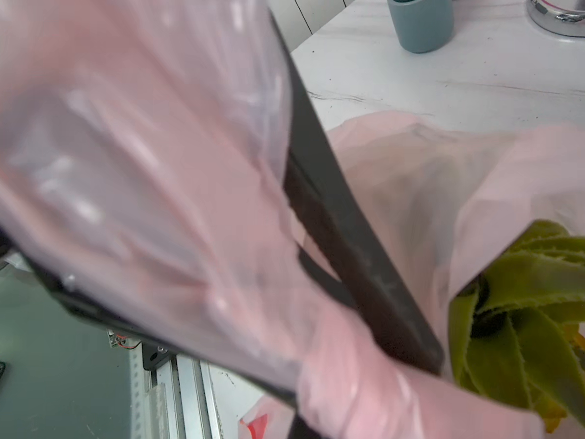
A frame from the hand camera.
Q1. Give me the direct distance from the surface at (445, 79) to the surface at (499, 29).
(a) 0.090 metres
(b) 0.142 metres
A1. a

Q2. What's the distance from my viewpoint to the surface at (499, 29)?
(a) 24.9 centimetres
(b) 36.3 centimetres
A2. b

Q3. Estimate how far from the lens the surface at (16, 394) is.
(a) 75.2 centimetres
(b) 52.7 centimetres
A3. b

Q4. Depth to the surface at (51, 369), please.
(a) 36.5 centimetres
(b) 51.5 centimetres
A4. b

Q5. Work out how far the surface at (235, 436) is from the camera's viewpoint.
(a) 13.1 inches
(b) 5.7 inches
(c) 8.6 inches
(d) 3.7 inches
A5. a

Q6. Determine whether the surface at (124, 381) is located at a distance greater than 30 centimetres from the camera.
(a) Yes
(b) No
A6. a

